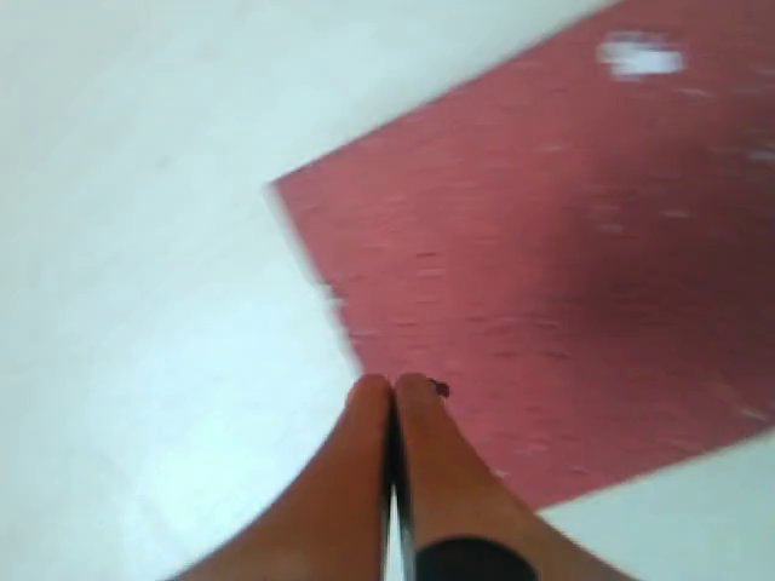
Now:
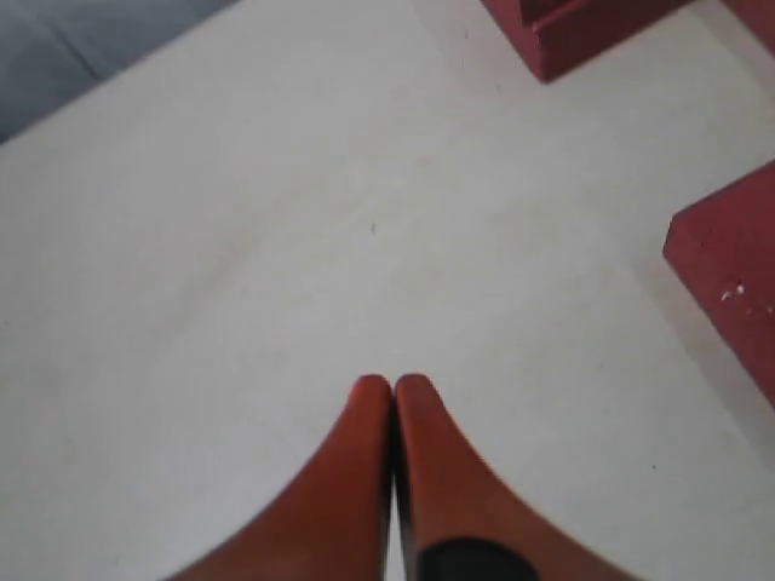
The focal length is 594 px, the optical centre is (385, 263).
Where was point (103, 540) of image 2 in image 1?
out of view
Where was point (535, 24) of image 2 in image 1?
out of view
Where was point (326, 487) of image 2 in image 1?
on the gripper
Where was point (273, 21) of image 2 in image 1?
out of view
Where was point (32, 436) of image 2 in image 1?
out of view
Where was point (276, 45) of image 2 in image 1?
out of view
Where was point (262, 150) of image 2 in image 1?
out of view
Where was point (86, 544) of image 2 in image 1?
out of view
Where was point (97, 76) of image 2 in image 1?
out of view
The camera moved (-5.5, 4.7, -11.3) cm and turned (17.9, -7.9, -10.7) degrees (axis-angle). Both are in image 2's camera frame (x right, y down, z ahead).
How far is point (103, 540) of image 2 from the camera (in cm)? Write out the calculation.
Same point in image 1: out of view, so can't triangulate
Depth: about 36.1 cm
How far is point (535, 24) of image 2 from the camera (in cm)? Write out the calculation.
Same point in image 1: out of view, so can't triangulate
Depth: about 32.8 cm
